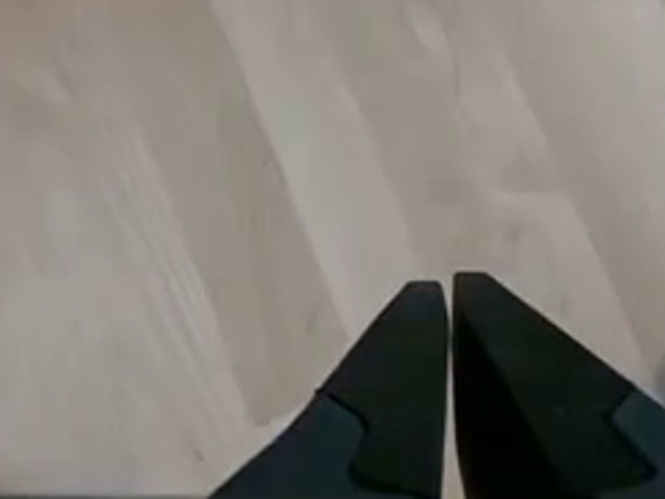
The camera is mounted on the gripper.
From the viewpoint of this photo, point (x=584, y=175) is 431 millimetres away.
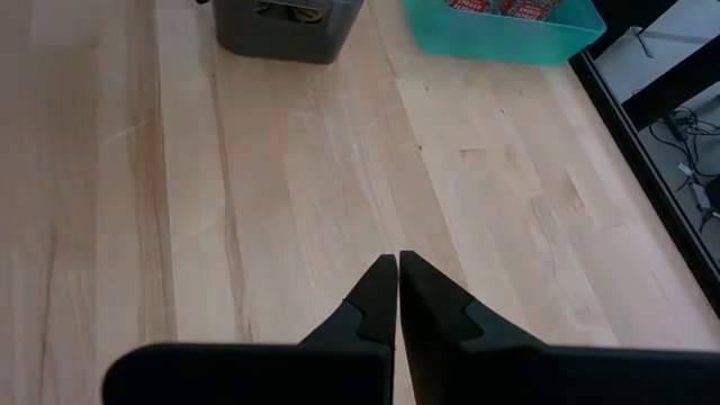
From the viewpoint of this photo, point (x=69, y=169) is 268 millimetres away.
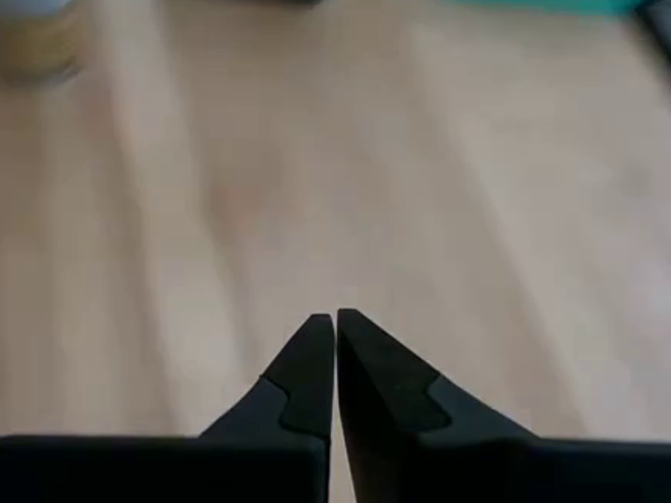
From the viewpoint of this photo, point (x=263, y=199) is 300 millimetres away.
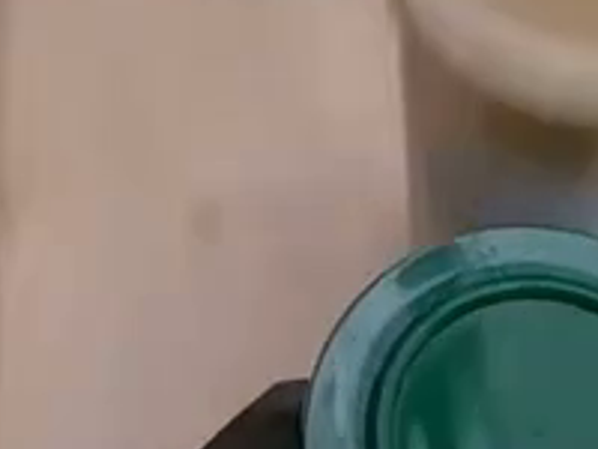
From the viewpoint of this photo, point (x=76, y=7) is 282 millimetres away.
